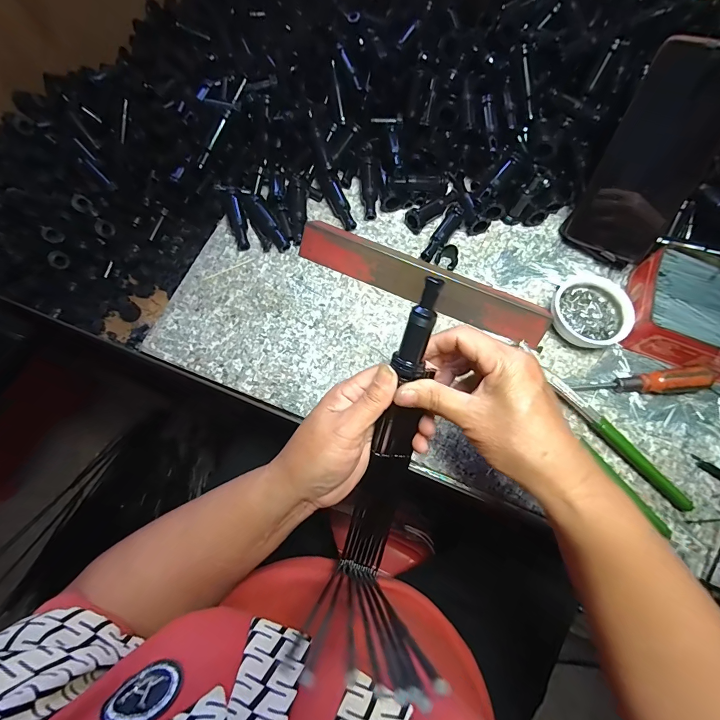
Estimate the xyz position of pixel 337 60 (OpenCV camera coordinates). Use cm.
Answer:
(-2.5, -33.3, 41.5)

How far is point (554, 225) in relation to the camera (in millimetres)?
425

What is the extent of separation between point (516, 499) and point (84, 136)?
57.4 cm

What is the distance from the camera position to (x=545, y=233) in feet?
1.383

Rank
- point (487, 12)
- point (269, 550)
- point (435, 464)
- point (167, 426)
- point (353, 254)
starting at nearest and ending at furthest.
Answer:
1. point (269, 550)
2. point (435, 464)
3. point (353, 254)
4. point (487, 12)
5. point (167, 426)

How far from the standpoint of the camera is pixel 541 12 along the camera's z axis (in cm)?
42.2

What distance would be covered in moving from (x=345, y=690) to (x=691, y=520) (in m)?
0.318

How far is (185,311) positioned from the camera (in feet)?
1.245

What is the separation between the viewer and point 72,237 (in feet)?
1.314

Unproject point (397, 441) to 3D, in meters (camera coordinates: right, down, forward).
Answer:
(0.029, 0.063, 0.292)

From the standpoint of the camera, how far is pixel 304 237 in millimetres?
395

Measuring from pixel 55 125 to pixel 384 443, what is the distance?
1.679ft

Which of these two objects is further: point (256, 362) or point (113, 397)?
point (113, 397)

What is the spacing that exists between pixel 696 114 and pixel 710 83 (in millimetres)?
33

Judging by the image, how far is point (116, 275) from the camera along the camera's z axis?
406 mm

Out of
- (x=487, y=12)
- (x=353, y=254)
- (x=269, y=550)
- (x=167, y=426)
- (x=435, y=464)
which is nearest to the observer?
(x=269, y=550)

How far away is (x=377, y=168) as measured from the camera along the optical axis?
0.425 metres

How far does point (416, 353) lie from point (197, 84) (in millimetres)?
414

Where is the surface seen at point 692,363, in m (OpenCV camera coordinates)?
(0.312, 0.004, 0.352)

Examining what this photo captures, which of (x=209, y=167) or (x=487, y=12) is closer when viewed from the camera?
(x=209, y=167)

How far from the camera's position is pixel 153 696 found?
196 millimetres

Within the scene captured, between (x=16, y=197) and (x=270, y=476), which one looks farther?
(x=16, y=197)

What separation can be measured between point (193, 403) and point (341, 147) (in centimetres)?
87.2
